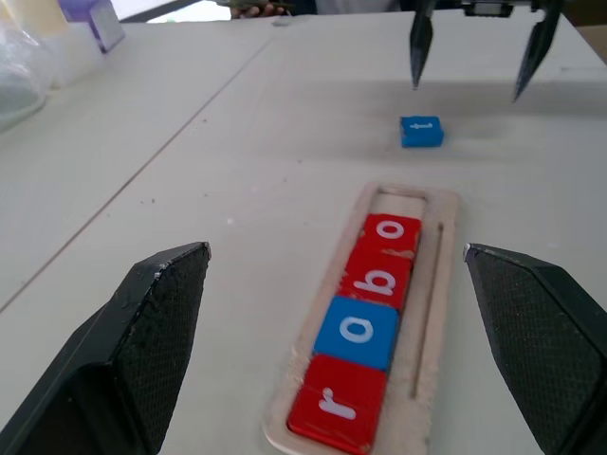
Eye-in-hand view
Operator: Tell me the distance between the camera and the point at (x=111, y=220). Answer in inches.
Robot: Approximately 10.2 in.
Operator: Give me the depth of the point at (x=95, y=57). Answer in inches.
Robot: 19.9 in or so.
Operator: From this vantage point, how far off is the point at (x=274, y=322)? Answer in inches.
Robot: Around 7.3 in.
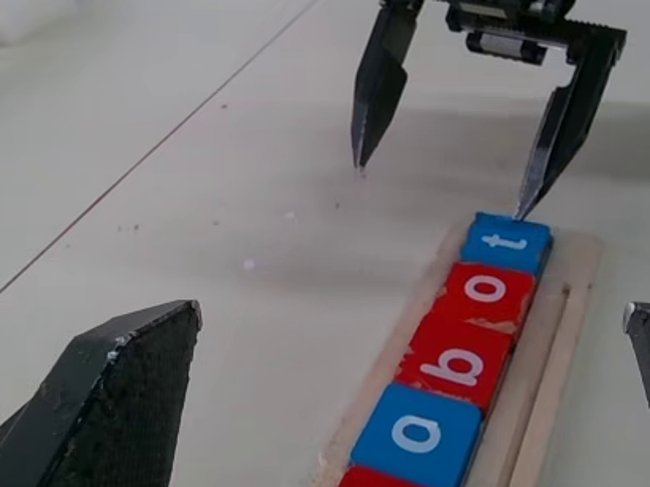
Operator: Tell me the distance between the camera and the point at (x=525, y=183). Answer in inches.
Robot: Approximately 9.8 in.
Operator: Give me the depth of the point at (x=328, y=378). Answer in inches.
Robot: 8.6 in or so.
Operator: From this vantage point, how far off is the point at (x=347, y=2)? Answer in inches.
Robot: Around 21.0 in.
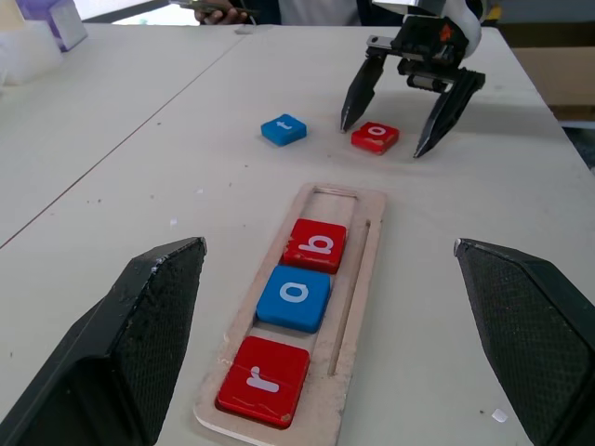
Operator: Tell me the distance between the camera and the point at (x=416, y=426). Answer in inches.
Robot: Approximately 5.8 in.
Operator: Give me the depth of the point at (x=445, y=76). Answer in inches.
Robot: 11.8 in or so.
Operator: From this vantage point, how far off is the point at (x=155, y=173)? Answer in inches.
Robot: Around 11.6 in.
